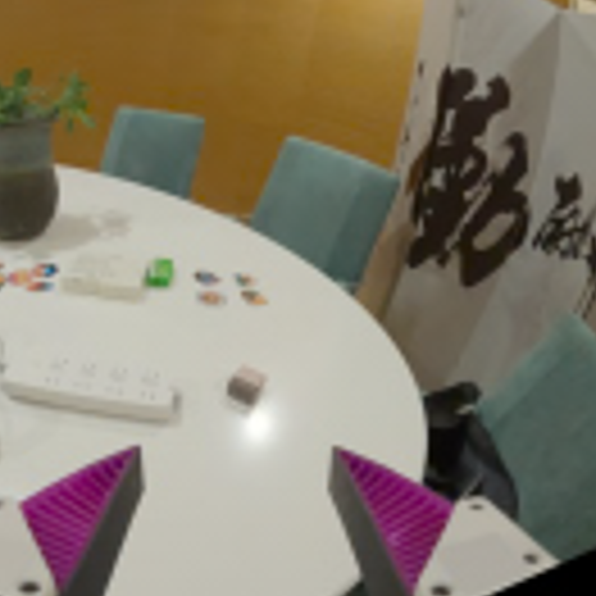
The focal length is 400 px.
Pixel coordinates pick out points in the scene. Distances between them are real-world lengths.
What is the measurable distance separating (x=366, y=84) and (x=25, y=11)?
9.120ft

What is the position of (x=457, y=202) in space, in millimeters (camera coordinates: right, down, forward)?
(571, -333, 1302)

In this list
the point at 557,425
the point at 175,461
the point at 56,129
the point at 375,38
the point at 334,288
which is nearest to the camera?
the point at 175,461

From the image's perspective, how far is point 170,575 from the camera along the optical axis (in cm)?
29.1

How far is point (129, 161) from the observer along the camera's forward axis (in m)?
1.614

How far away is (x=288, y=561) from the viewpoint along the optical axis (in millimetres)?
337

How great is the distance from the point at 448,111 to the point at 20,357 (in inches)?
52.11

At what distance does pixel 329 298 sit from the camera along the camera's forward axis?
2.767ft

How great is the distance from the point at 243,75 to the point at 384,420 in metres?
2.603

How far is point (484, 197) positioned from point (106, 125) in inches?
108.94

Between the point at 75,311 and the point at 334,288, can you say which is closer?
the point at 75,311

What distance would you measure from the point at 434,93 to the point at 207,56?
1.958m

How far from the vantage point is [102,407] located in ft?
1.387

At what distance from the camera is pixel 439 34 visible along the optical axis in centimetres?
112.7

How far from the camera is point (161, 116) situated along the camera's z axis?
1528 mm

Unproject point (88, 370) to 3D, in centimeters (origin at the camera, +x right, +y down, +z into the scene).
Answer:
(-26.2, 9.3, 44.9)

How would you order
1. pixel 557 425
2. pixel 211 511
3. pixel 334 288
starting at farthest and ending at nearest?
1. pixel 334 288
2. pixel 557 425
3. pixel 211 511

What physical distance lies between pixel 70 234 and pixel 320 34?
2.200 meters

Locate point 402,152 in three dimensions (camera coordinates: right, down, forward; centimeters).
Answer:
(44.4, -59.3, 152.6)

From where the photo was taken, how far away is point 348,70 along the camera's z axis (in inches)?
87.38

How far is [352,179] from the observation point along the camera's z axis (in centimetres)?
125.4

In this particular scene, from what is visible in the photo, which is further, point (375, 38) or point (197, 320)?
point (375, 38)
